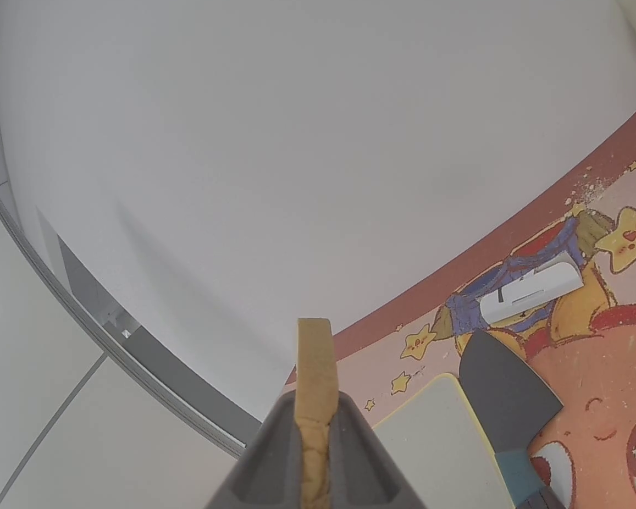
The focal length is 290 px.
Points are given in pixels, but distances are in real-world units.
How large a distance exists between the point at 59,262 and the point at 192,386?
5.200 ft

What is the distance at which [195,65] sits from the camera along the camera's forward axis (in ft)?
1.55

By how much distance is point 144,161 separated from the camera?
2.230 feet

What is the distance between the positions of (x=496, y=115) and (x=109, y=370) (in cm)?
91.5

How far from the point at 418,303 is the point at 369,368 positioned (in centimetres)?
14.3

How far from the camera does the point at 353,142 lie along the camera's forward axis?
45.2cm

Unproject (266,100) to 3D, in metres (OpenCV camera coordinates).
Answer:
(-0.091, -0.275, 0.466)

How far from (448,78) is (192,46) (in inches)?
18.56

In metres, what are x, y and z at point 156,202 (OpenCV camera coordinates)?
(-0.463, -0.148, 0.749)

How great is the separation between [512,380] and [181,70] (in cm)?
73.0

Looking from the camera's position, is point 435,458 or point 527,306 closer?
point 435,458

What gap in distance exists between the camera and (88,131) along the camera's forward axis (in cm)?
71.8

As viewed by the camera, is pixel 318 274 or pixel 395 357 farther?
pixel 318 274

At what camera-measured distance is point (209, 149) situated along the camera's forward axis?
57.6 cm

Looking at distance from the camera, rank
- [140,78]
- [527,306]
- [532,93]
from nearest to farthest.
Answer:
1. [527,306]
2. [532,93]
3. [140,78]

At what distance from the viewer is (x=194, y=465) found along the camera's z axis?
22.13 inches

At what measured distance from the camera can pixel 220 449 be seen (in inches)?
23.39

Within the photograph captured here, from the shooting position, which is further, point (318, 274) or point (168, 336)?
point (168, 336)

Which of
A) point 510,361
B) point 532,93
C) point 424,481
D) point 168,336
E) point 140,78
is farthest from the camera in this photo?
point 168,336

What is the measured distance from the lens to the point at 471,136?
1.223ft

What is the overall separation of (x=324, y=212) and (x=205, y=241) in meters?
0.38

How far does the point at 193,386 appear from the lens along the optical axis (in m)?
2.40

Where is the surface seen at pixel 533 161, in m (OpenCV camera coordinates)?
(0.321, -0.136, 0.351)
